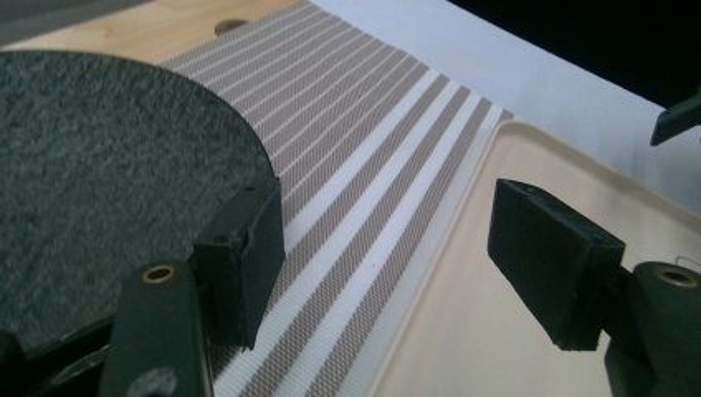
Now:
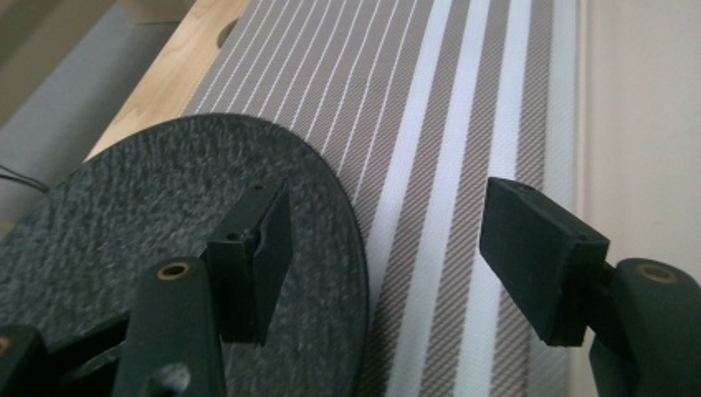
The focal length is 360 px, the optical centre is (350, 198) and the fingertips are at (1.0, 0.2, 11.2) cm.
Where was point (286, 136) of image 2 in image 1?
[250, 133]
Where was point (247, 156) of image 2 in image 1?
[208, 131]
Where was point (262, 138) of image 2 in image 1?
[229, 124]
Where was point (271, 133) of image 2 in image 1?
[239, 125]
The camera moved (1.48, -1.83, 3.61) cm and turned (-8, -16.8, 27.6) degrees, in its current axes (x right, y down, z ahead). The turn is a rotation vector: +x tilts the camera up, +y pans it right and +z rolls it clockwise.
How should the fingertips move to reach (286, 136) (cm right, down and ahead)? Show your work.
Match in image 1: (250, 133)
Lens distortion: small
With the camera's turn undone = (250, 133) rotated by (8, 16.8, -27.6) degrees = (323, 114)
Parallax in x = 323 - 286 = 37 px
Pixels from centre = 323 - 350 = -27 px
Depth = (focal length * move right - pixels from centre * move ahead) / parallax = (360 * 1.48 - (-27) * 3.61) / 37 = (532.8 - (-97.47)) / 37 = 630.27 / 37 = 17.0 cm
Right of the camera = (x - centre x) * depth / focal length = (286 - 350) * 17.0 / 360 = -3.0 cm
Down from the camera = (y - centre y) * depth / focal length = (136 - 198) * 17.0 / 360 = -2.9 cm
From the fingertips = (right, down, depth) - fingertips = (-3.0, -2.9, 17.0) - (1.0, 0.2, 11.2) = (-4.0, -3.1, 5.8) cm
Would closing now pinch that exact spot? no
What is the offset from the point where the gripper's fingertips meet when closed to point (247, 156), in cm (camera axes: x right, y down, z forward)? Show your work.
Match in image 1: (208, 131)
Lens distortion: small
With the camera's turn undone = (208, 131) rotated by (8, 16.8, -27.6) degrees = (290, 133)
Parallax in x = 290 - 247 = 43 px
Pixels from centre = 290 - 350 = -60 px
Depth = (focal length * move right - pixels from centre * move ahead) / parallax = (360 * 1.48 - (-60) * 3.61) / 43 = (532.8 - (-216.6)) / 43 = 749.4 / 43 = 17.4 cm
Right of the camera = (x - centre x) * depth / focal length = (247 - 350) * 17.4 / 360 = -5.0 cm
Down from the camera = (y - centre y) * depth / focal length = (156 - 198) * 17.4 / 360 = -2.0 cm
From the fingertips = (right, down, depth) - fingertips = (-5.0, -2.0, 17.4) - (1.0, 0.2, 11.2) = (-6.0, -2.2, 6.2) cm
Would closing now pinch that exact spot? no
